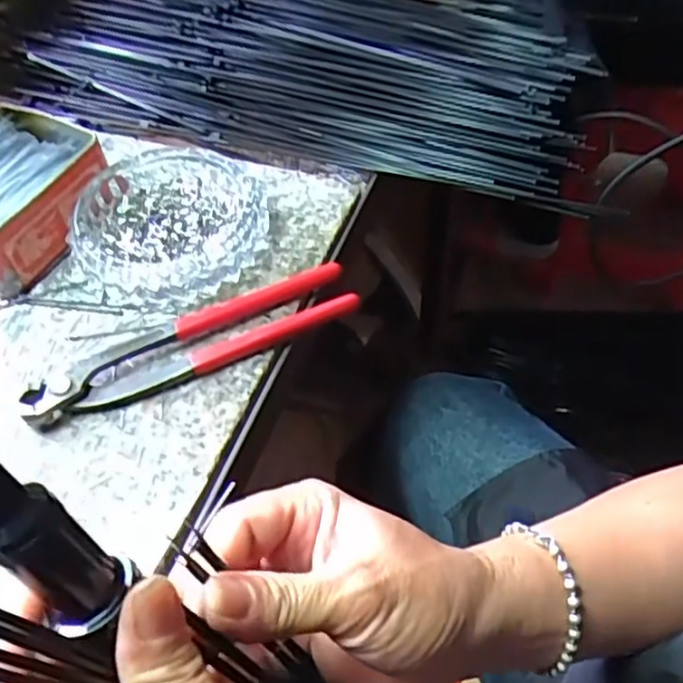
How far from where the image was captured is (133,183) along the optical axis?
1.545 feet

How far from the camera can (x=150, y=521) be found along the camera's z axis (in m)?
0.336

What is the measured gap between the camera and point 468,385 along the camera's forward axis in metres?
0.551

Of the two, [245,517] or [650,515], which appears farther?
[650,515]

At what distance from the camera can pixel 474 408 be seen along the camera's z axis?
521 millimetres

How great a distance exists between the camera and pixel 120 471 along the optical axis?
35.2cm

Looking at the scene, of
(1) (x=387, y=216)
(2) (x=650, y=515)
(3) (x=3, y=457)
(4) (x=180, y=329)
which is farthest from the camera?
(1) (x=387, y=216)

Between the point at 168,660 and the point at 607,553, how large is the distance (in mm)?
185

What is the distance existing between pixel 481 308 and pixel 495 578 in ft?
3.863

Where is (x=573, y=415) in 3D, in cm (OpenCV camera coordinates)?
(42.3, 13.4, 121.2)

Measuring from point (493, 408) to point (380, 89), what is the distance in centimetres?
27.2

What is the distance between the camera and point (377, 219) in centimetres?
114.9

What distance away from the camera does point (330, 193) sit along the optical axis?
1.563ft

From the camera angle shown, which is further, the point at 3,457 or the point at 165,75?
the point at 165,75

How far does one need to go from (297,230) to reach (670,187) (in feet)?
3.399

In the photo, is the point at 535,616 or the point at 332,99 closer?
the point at 535,616

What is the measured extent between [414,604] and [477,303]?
3.946 feet

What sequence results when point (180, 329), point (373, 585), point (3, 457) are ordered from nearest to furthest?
point (373, 585) < point (3, 457) < point (180, 329)

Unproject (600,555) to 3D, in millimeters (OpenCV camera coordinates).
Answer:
(106, 88, 273)

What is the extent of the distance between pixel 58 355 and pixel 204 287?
0.317ft

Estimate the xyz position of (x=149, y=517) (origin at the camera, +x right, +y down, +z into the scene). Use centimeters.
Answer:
(-9.7, 8.9, 33.7)

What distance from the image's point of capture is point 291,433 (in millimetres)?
1244

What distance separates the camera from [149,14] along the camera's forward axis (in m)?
0.641
